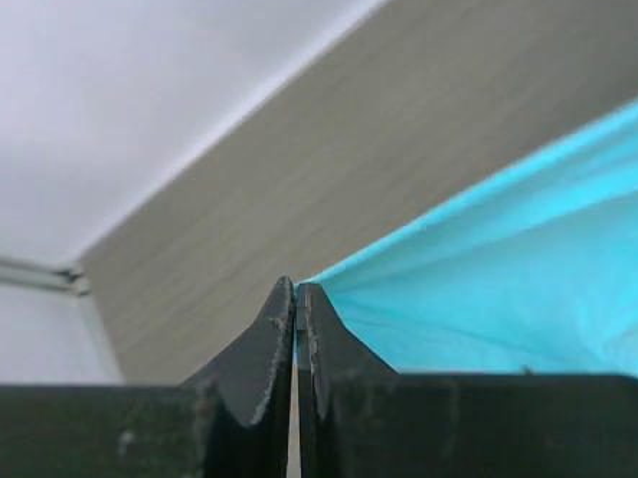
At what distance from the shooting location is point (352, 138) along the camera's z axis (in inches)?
24.93

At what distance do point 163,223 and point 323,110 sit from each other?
0.249 meters

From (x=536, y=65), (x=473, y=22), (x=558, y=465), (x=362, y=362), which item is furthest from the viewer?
(x=473, y=22)

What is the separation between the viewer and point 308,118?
661 mm

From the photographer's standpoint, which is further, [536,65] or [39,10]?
[536,65]

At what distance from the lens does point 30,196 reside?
0.667 meters

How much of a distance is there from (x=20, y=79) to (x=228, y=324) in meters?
0.333

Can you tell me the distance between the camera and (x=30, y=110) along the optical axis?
1.867 ft

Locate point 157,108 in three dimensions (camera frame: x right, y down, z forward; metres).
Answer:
(-0.188, -0.152, 0.650)

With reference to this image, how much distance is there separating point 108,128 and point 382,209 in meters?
0.324

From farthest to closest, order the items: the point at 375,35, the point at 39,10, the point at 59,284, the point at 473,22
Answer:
the point at 59,284 > the point at 375,35 > the point at 473,22 > the point at 39,10

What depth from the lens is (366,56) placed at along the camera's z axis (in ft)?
2.119

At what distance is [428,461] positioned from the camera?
0.105 feet

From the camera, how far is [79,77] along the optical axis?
564 millimetres

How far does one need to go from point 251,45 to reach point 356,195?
0.212 meters

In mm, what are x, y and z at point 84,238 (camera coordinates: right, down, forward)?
(-320, -1, 766)

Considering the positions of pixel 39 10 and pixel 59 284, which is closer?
pixel 39 10

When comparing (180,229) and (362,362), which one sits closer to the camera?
(362,362)

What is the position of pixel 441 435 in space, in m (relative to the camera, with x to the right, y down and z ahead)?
(0.007, 0.011, 0.033)

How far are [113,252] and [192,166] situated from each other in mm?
158

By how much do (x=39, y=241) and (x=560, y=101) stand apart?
64.9 centimetres

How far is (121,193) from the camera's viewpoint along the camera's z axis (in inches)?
29.05

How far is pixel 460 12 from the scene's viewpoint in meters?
0.610
